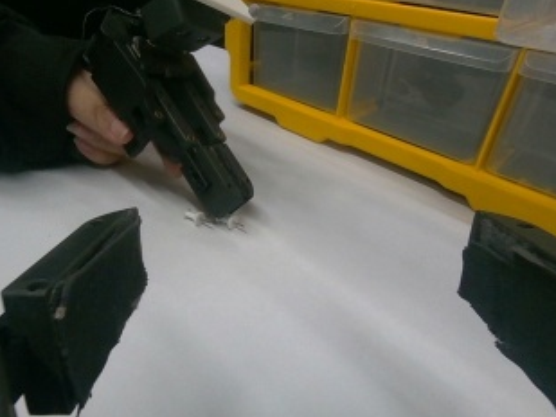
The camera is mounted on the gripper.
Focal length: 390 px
the depth at the surface at [204, 248]? Measure in centimetres. 22.9cm.
Depth to the surface at [27, 97], please. Measure in centimetres. 25.2cm.
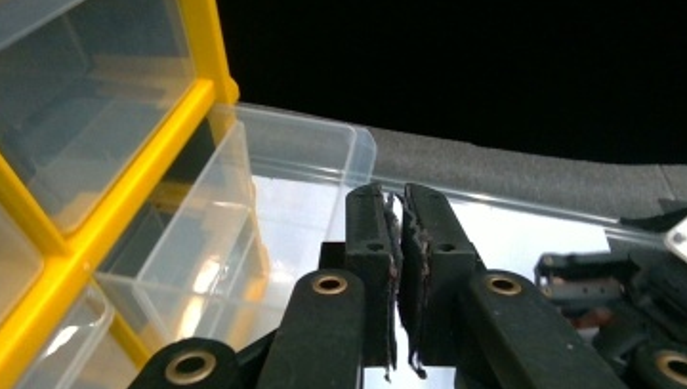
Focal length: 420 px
the depth at the surface at [333, 126]? Measure in centimetres. 23.1cm.
Depth to the surface at [207, 266], please. Measure in centimetres. 22.7cm.
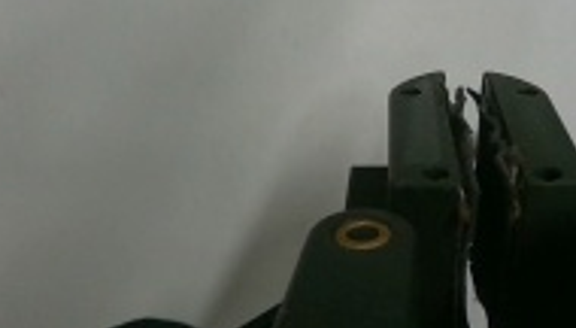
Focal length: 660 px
the depth at the surface at [529, 290]? Measure in centimetres. 7.7cm.
Depth to the surface at [113, 317], please. Measure in centimetres. 11.3cm.
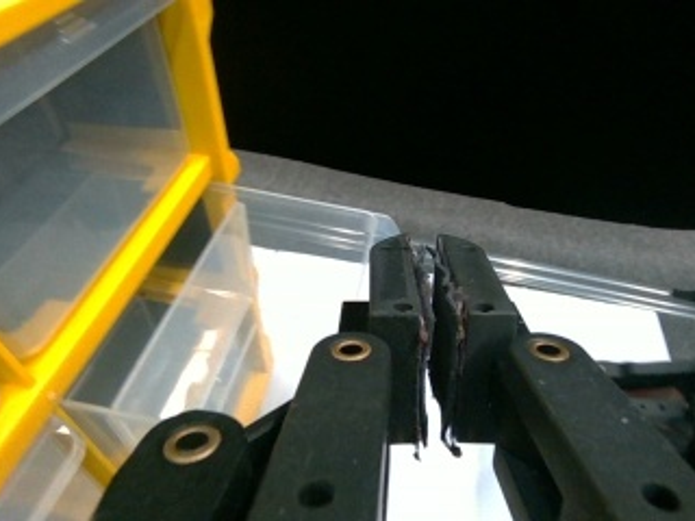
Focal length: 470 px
the depth at the surface at [689, 374]? Measure in centimetres. 24.4cm.
Depth to the surface at [407, 502], please. Measure in centimetres. 31.9cm.
